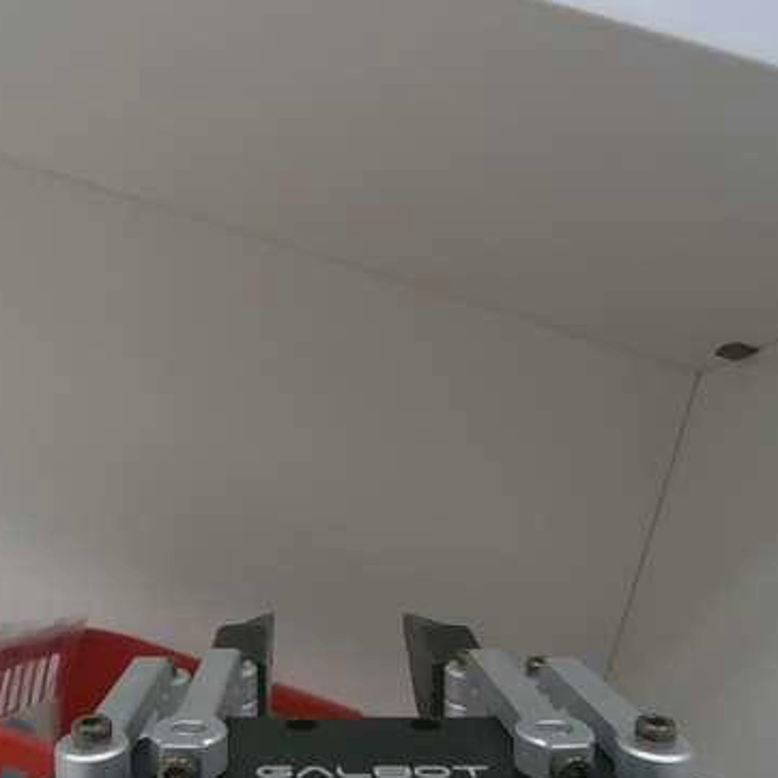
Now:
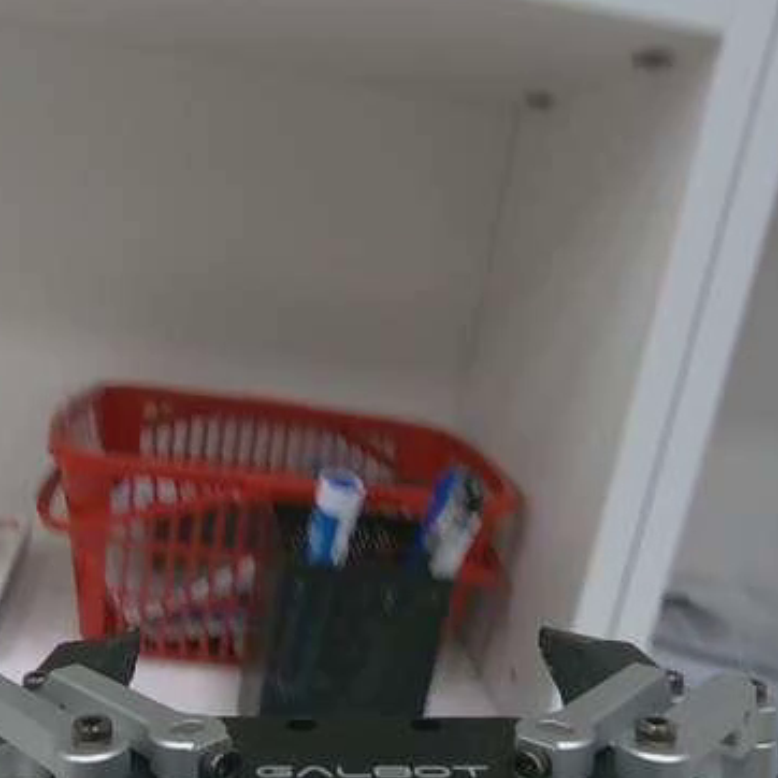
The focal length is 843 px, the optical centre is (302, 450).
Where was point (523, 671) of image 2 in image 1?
out of view
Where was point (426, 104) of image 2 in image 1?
[578, 345]
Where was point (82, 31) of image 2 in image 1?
[170, 200]
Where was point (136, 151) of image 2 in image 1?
[203, 345]
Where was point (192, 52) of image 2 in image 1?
[294, 242]
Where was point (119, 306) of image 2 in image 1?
[138, 530]
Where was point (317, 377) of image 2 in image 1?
[382, 676]
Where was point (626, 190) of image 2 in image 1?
out of view
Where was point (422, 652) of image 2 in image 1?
out of view
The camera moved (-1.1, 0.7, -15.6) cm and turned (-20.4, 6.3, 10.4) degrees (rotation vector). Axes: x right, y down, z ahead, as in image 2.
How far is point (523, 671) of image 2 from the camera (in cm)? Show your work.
Same point in image 1: out of view, so can't triangulate
Estimated depth ~ 42.6 cm
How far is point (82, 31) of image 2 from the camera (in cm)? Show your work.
Same point in image 1: (170, 200)
Lens distortion: small
Without the rotation = (170, 200) rotated by (20.4, -6.3, -10.4) degrees = (-48, -149)
Shift in y = -149 - 31 = -180 px
Pixels from centre = -149 - 450 = -599 px
Depth = (focal length * move down - pixels from centre * move ahead) / shift = (843 * 0.7 - (-599) * (-15.6)) / (-180) = (590.1 - 9344.4) / (-180) = -8754.3 / (-180) = 48.6 cm
